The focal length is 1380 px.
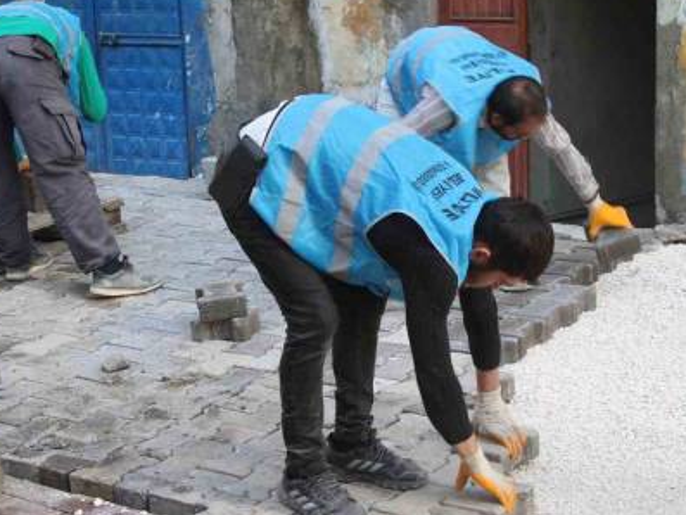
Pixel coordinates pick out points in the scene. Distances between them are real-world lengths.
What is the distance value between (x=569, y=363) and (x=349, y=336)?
161cm

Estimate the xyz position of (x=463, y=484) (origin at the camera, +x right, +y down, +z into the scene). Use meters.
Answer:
(0.40, 0.74, 4.53)

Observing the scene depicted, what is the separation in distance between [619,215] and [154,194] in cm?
436

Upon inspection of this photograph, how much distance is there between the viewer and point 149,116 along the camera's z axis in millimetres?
10145

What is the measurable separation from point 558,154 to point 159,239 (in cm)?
311

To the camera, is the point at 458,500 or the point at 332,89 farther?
the point at 332,89

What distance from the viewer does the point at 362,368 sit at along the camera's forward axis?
15.4 ft

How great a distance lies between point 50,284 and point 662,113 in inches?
139

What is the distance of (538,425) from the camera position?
5265 mm

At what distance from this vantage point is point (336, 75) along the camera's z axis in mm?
9034

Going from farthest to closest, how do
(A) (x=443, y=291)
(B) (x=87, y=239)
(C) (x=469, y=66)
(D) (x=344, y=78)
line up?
1. (D) (x=344, y=78)
2. (B) (x=87, y=239)
3. (C) (x=469, y=66)
4. (A) (x=443, y=291)

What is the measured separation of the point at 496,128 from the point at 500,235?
148 cm

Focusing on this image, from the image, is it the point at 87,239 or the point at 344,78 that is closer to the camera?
the point at 87,239

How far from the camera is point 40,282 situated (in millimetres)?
7740

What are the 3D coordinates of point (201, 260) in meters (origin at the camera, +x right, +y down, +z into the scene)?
(-0.82, 0.01, 8.01)

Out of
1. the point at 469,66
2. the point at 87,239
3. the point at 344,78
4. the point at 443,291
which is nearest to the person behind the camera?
the point at 443,291

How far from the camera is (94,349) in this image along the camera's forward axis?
21.5ft

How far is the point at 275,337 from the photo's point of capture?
6.52m

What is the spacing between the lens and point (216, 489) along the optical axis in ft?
15.8

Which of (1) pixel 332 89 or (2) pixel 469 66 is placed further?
(1) pixel 332 89

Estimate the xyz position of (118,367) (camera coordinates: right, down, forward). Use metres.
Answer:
(-1.00, 0.49, 6.18)

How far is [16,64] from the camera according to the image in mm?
7242

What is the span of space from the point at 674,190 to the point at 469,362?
2.38 meters
